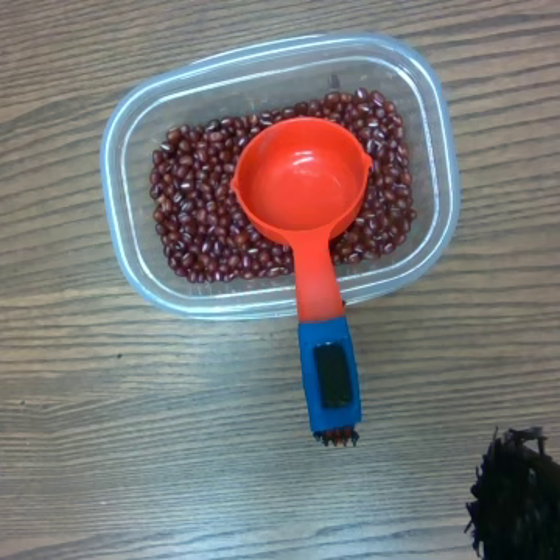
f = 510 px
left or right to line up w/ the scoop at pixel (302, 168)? right
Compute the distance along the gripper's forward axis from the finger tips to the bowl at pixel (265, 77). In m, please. 0.179 m
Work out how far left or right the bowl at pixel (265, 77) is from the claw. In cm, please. 1.1 cm to the right
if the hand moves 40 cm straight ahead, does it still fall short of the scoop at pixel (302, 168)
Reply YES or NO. NO
